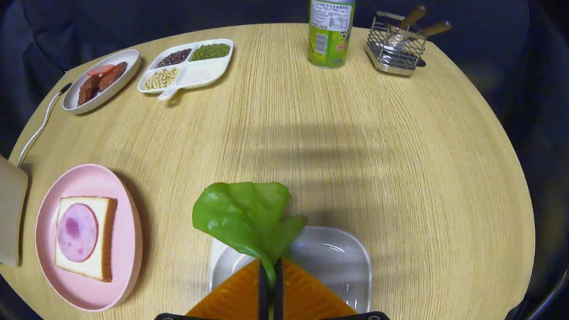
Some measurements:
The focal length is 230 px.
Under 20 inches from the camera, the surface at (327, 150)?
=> yes
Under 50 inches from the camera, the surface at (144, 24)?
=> yes
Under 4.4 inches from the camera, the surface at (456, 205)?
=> no
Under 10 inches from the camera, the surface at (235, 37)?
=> no
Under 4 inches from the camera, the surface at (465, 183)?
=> no
